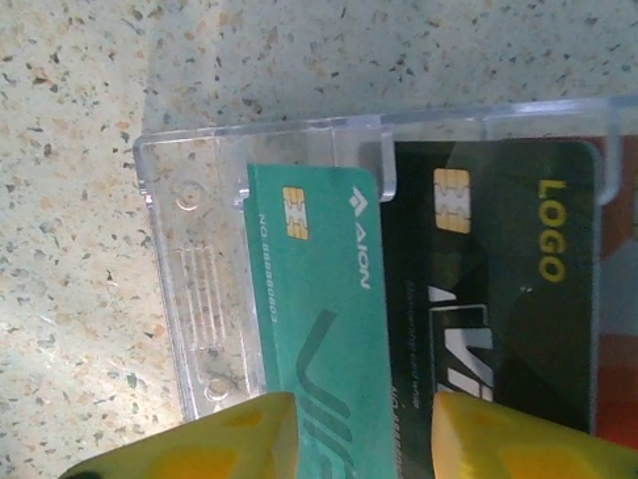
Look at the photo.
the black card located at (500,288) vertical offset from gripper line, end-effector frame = up by 2.6cm
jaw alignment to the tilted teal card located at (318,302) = left by 1.0cm, then up by 1.0cm
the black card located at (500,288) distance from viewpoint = 8.5cm
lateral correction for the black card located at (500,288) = right
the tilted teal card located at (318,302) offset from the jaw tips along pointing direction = 2.1cm
